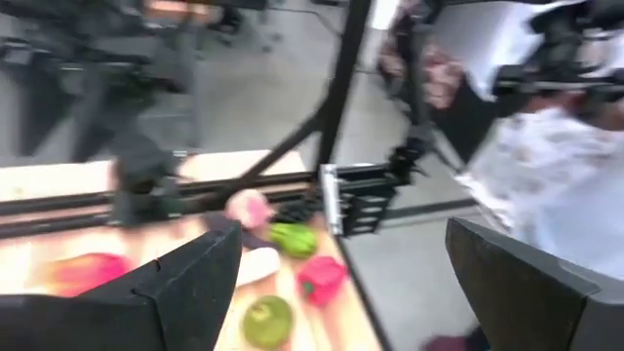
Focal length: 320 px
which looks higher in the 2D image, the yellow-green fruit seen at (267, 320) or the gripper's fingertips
The gripper's fingertips.
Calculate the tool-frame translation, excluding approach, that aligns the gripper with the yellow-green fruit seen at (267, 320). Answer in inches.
Left: 3.1 inches, down: 11.5 inches.
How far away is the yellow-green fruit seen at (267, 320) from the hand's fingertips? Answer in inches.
15.7 inches.
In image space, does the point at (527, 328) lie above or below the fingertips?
Below.
